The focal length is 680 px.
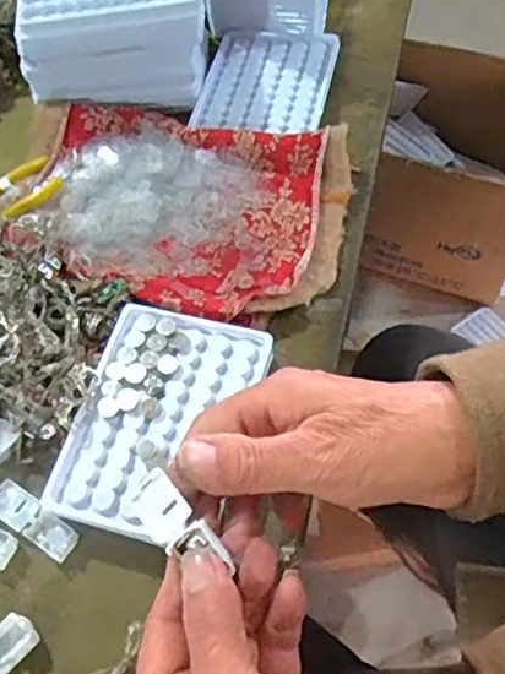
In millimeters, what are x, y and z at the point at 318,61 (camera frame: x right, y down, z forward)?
(52, -216, 534)

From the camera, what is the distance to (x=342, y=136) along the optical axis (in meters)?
0.464

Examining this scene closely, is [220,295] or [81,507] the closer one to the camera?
[81,507]

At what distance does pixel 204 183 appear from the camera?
1.553 ft

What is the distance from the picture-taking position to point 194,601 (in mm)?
267

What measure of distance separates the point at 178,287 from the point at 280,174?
11.4 centimetres

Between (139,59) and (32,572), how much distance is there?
0.348m

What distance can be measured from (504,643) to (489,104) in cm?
98.6

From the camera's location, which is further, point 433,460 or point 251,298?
point 251,298

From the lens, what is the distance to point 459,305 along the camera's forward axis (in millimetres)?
1227

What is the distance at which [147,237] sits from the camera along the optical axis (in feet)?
1.477

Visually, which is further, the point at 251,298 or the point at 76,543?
the point at 251,298

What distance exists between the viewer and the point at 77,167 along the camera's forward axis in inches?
18.98

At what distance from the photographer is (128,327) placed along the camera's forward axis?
40.7 cm

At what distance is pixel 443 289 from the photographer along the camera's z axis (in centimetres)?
123.0

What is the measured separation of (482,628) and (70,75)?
1.542 feet

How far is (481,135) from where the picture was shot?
47.26 inches

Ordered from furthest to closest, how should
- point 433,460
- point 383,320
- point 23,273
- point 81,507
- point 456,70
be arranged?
point 383,320 → point 456,70 → point 23,273 → point 81,507 → point 433,460

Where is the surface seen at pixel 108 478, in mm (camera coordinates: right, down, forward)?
(-77, 76, 367)

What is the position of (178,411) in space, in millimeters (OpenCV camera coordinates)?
(-42, 42, 385)

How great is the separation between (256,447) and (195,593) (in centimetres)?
6.3

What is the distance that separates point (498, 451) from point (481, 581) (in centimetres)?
23.0

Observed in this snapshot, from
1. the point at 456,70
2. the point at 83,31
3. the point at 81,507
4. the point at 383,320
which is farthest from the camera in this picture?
the point at 383,320
